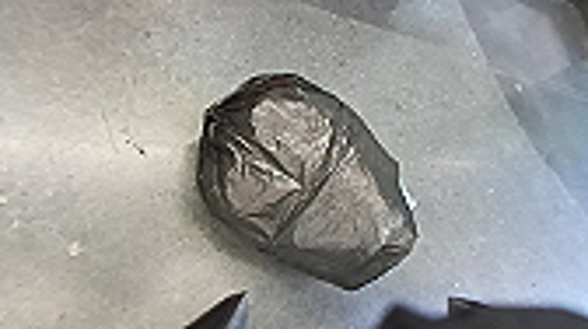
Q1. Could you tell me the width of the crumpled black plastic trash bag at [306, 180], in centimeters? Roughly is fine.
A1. 25

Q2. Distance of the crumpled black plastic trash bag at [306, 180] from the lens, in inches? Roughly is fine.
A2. 18

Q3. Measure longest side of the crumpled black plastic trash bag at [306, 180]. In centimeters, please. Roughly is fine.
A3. 37

